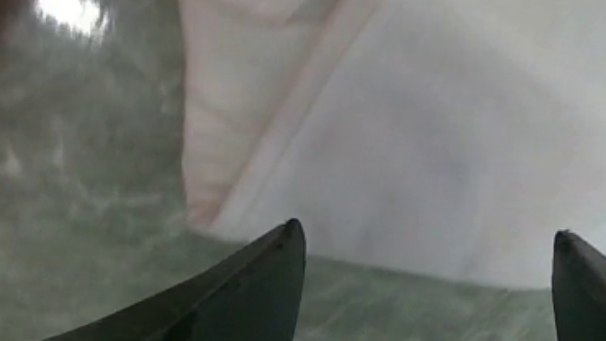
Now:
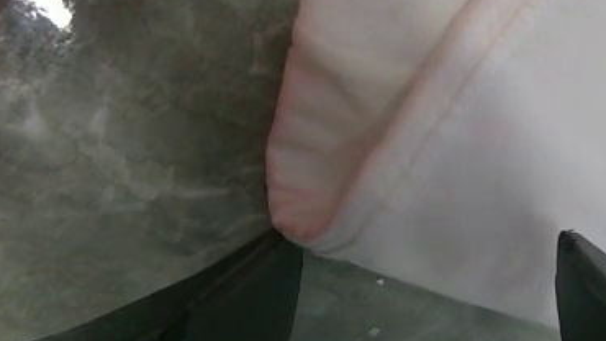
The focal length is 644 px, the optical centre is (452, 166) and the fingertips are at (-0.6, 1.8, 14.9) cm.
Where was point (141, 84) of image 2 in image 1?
[84, 130]
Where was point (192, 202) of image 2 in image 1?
[135, 207]
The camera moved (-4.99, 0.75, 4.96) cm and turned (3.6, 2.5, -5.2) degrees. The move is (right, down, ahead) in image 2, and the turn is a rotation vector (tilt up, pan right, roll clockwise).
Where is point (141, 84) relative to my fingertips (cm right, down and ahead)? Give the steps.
Same point in image 1: (84, 130)
Lens distortion: small
With the camera's turn undone = (84, 130) rotated by (-3.6, -2.5, 5.2) degrees = (50, 135)
Parallax in x = 50 - 141 = -91 px
Pixels from centre = 50 - 452 = -402 px
Depth = (focal length × move right - pixels from centre × move ahead) / parallax = (644 × (-4.99) - (-402) × 4.96) / (-91) = (-3213.56 - (-1993.92)) / (-91) = -1219.64 / (-91) = 13.4 cm
Right of the camera = (x - centre x) × depth / focal length = (141 - 452) × 13.4 / 644 = -6.5 cm
Down from the camera = (y - centre y) × depth / focal length = (84 - 166) × 13.4 / 644 = -1.7 cm
Offset = (right, down, depth) - fingertips = (-6.5, -1.7, 13.4) - (-0.6, 1.8, 14.9) = (-5.9, -3.5, -1.5) cm
Would the fingertips close on that exact spot? no
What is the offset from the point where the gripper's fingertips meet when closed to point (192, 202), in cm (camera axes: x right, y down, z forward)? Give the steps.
Same point in image 1: (135, 207)
Lens distortion: small
With the camera's turn undone = (135, 207) rotated by (-3.6, -2.5, 5.2) degrees = (93, 218)
Parallax in x = 93 - 192 = -99 px
Pixels from centre = 93 - 452 = -359 px
Depth = (focal length × move right - pixels from centre × move ahead) / parallax = (644 × (-4.99) - (-359) × 4.96) / (-99) = (-3213.56 - (-1780.64)) / (-99) = -1432.92 / (-99) = 14.5 cm
Right of the camera = (x - centre x) × depth / focal length = (192 - 452) × 14.5 / 644 = -5.9 cm
Down from the camera = (y - centre y) × depth / focal length = (202 - 166) × 14.5 / 644 = 0.8 cm
Offset = (right, down, depth) - fingertips = (-5.9, 0.8, 14.5) - (-0.6, 1.8, 14.9) = (-5.3, -1.0, -0.4) cm
Would the fingertips close on that exact spot? no
